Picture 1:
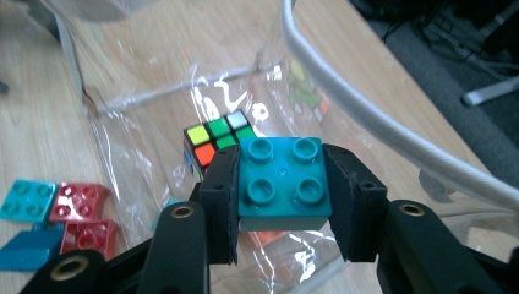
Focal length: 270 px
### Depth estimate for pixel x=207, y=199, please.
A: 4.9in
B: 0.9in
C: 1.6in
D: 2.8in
D

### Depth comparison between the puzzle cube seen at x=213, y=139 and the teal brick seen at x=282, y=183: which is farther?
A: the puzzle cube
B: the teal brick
A

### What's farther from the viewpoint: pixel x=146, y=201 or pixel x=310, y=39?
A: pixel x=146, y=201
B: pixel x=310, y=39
B

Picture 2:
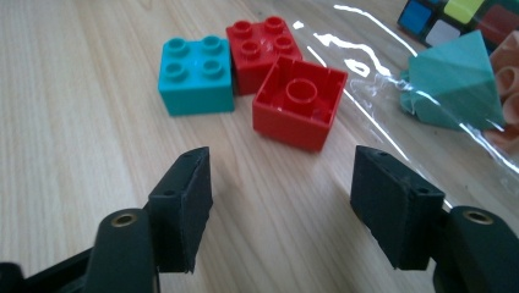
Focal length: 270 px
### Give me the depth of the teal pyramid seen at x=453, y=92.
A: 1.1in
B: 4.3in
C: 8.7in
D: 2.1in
B

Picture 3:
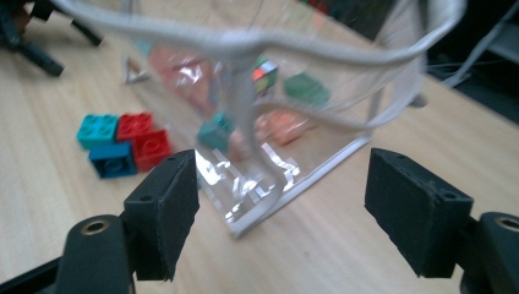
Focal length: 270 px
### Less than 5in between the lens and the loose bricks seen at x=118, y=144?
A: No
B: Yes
A

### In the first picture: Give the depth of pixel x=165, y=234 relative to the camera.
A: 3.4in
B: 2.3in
B

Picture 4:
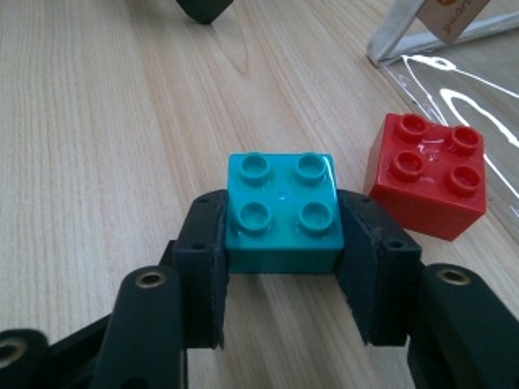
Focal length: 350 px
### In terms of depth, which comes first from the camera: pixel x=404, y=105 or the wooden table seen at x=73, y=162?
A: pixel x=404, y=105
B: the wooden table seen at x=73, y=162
B

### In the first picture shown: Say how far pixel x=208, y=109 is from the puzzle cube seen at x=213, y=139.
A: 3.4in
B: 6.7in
A

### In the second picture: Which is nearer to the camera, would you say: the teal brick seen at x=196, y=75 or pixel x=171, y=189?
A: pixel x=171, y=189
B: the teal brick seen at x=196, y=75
A

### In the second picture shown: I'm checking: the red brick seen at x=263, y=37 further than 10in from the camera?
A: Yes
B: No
B

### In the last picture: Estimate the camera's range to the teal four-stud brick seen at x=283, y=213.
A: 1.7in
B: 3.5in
B

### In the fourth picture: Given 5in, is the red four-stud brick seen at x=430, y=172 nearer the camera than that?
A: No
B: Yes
B

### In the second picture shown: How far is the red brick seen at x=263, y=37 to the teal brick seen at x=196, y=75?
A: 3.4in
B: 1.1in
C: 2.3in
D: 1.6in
D

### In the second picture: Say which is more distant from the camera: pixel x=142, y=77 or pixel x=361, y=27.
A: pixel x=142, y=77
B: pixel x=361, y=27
B

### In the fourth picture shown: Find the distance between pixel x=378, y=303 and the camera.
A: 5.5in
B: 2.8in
B

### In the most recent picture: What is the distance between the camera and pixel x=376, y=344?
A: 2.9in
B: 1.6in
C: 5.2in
A

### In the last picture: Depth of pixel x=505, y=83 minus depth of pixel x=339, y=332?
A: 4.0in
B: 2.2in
B

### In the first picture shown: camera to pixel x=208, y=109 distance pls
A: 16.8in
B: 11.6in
B

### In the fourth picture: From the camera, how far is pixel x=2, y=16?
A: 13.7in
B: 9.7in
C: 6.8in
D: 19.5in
C

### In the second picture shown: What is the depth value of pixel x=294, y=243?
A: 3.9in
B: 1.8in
A

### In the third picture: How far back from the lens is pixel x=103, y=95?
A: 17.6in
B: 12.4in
B

